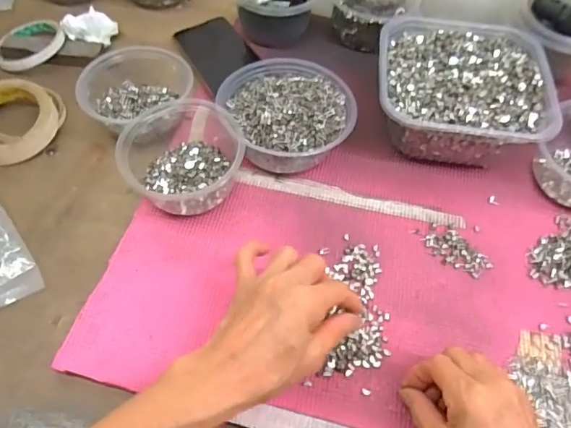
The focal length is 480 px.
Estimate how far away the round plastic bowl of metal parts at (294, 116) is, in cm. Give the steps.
Endpoints: (216, 103), (356, 103)
Actual span ~ 14.8 cm
Span in the image = 356 - 216 = 140 px
Distance from the camera = focal length * actual span / span in the image = 480 * 14.8 / 140 = 50.7 cm
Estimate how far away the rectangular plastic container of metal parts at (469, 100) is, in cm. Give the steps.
Endpoints: (379, 91), (556, 91)
Actual span ~ 19.5 cm
Span in the image = 556 - 379 = 177 px
Distance from the camera = focal length * actual span / span in the image = 480 * 19.5 / 177 = 52.9 cm
